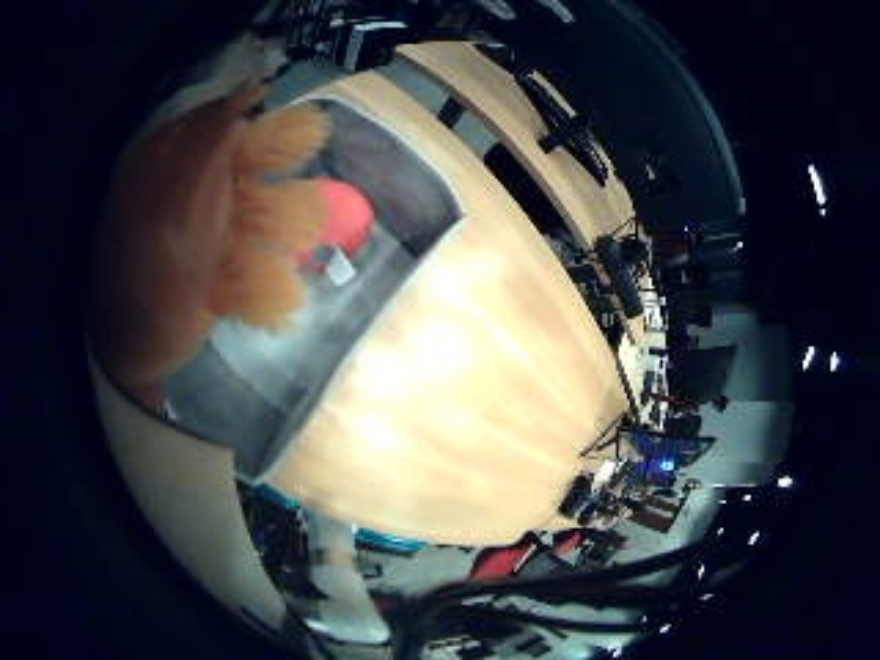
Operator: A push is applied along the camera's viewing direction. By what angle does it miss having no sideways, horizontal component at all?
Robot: 21 deg.
